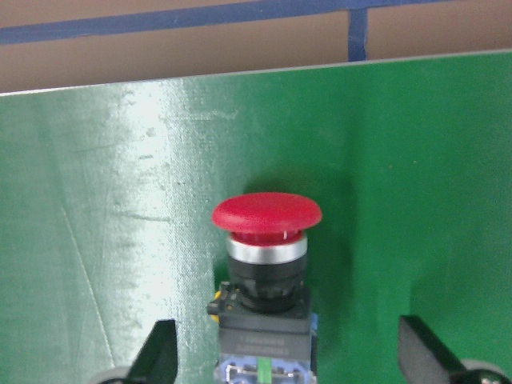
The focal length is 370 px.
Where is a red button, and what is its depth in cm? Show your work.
Location: (264, 218)
Endpoints: (212, 218), (321, 218)
Size in the image = 321 - 212 = 109 px
Actual size ≈ 4.0 cm
Depth = focal length · actual size / size in the image = 370 · 4.0 / 109 = 13.6 cm
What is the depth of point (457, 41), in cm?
18.9
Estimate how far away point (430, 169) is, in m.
0.140
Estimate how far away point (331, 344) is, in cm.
15.7
